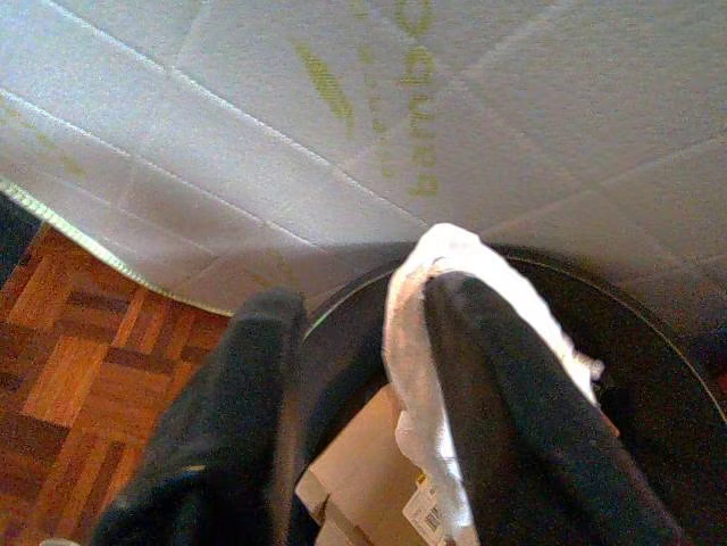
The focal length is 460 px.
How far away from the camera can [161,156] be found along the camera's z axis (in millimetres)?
340

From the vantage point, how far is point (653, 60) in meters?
0.183

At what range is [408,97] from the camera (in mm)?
231

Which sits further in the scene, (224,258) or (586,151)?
(224,258)

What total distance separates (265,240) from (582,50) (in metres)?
0.319

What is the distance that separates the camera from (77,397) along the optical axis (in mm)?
682

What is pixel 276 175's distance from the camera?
0.329 meters

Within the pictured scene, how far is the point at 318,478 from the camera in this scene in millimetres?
360

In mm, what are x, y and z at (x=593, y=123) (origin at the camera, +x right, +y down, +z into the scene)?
(110, -69, 219)

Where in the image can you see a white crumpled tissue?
[437,256]

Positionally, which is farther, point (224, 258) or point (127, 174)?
point (224, 258)

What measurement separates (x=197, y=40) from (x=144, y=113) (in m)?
0.089

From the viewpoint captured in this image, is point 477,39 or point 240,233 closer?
point 477,39

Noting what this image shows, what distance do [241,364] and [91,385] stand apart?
753mm

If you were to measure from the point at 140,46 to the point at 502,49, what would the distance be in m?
0.183

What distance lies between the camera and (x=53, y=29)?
242mm

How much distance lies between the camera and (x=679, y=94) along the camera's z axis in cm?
19.4

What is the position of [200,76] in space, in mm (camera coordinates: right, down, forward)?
(-89, -104, 250)
